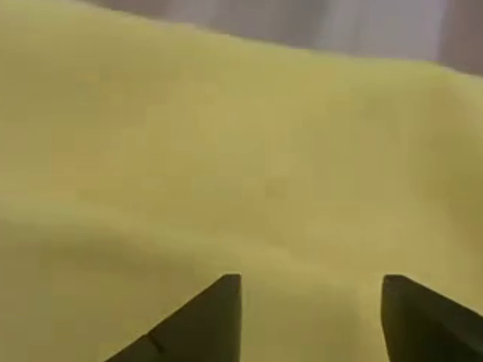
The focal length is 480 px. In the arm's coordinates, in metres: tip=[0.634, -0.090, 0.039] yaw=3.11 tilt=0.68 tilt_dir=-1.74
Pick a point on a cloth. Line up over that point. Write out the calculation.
Cloth: at (65, 156)
Going straight down, the gripper lands at: (288, 307)
Gap right in the image ≈ -0.069 m
Gap up in the image ≈ 0.045 m
Image right, in the arm's axes = (cos(yaw), sin(yaw)) = (cos(3.11), sin(3.11)) = (-1.000, 0.032)
Image up, in the arm's axes = (-sin(yaw), cos(yaw)) = (-0.032, -1.000)
Move = gap right × image right + gap up × image up = -0.069 × (-1.000, 0.032) + 0.045 × (-0.032, -1.000) = (0.068, -0.047) m
Target = tip + move = (0.634, -0.090) + (0.068, -0.047) = (0.702, -0.137) m
Distance to move = √(0.068² + (-0.047)²) = 0.083 m
Lined up already (within 0.02 m)? 0.083 ≥ 0.02, so no
